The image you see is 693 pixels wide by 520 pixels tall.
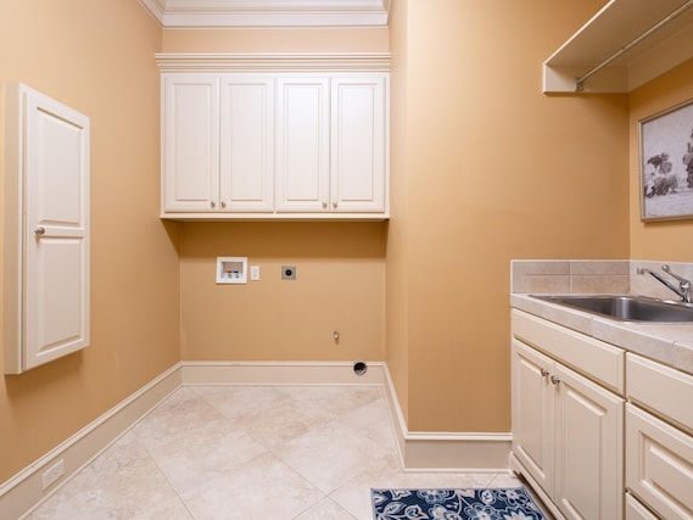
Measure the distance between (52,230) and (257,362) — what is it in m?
1.76

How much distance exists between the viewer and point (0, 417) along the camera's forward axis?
1404 mm

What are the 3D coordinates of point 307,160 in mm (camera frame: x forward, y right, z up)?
(2550, -293, 755)

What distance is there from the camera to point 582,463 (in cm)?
120

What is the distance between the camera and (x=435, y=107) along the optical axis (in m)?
1.73

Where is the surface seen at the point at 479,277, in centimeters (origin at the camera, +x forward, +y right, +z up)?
(174, 69, -9)

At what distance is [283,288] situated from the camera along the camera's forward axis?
2.90 metres

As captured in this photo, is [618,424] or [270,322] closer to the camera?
[618,424]

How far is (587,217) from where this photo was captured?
1.73 m

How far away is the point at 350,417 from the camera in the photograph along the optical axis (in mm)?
2318

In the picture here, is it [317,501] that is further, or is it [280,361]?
[280,361]

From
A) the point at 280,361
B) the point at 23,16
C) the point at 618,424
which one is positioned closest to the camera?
the point at 618,424

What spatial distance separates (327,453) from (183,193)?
206 cm

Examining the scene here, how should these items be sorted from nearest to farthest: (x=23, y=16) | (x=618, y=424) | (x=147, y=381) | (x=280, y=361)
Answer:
(x=618, y=424) < (x=23, y=16) < (x=147, y=381) < (x=280, y=361)

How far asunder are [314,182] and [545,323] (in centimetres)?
178

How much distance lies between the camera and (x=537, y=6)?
5.65 feet

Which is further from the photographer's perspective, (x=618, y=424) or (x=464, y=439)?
(x=464, y=439)

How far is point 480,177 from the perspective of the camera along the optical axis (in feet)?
5.67

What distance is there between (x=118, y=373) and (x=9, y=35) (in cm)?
179

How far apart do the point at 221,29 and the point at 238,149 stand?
1041mm

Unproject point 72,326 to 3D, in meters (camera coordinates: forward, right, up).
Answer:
(1.69, -1.36, -0.33)

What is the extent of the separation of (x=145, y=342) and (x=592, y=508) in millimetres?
2601

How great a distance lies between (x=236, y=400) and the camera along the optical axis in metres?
2.60
